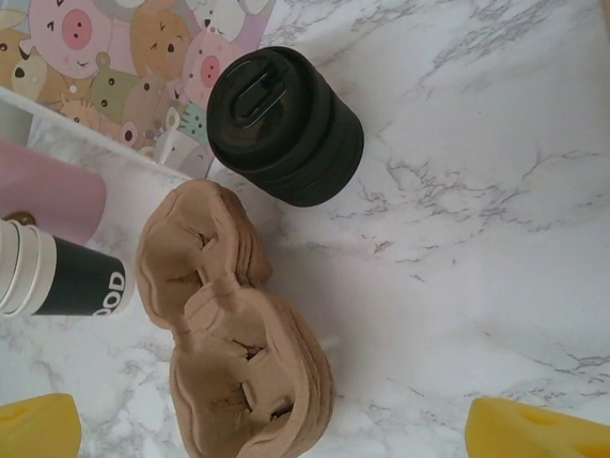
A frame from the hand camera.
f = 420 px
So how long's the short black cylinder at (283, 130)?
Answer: 11.8 centimeters.
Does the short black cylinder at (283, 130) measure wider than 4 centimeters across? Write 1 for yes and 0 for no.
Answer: 1
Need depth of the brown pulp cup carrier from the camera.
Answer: It's 29.7 centimeters away.
